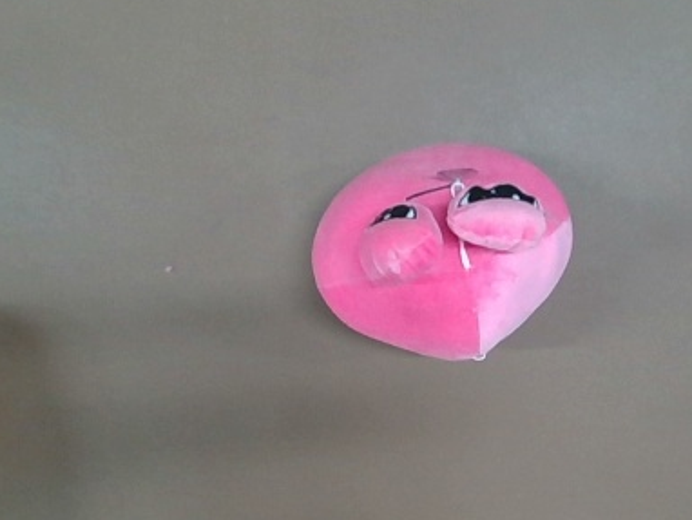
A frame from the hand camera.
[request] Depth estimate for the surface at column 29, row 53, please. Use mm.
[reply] Somewhere near 608 millimeters.
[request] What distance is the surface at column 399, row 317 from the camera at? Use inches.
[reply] The camera is 18.4 inches from the surface at column 399, row 317.
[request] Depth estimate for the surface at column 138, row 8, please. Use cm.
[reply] That's 59.3 centimeters.
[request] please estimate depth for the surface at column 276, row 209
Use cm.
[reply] About 59.4 centimeters.
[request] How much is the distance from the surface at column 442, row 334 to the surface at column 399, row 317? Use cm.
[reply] That's roughly 3.1 centimeters.
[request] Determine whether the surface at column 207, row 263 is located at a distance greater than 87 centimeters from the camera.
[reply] no
